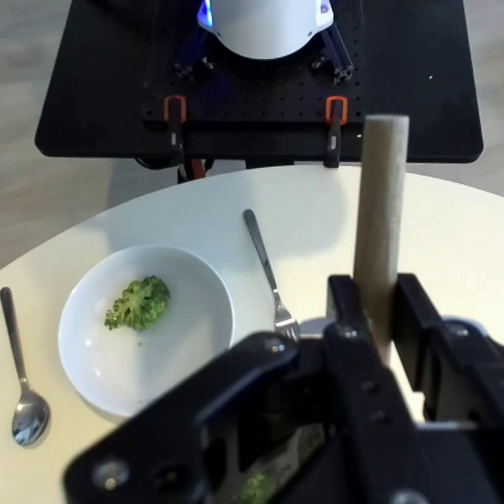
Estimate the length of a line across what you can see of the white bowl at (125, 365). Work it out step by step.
Actual span ≈ 17.8 cm
Edges: (66, 373), (214, 270)
Span in pixels = √((214 − 66)² + (373 − 270)²) = 180 px
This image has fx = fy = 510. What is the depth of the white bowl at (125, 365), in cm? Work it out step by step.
Depth = focal length × actual span ÷ span in pixels = 510 × 17.8 ÷ 180 = 50.4 cm
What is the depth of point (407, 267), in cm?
59.6
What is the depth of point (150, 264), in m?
0.567
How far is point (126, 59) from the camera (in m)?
0.757
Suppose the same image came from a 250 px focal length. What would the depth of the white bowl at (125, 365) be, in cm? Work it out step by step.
Depth = focal length × actual span ÷ span in pixels = 250 × 17.8 ÷ 180 = 24.7 cm
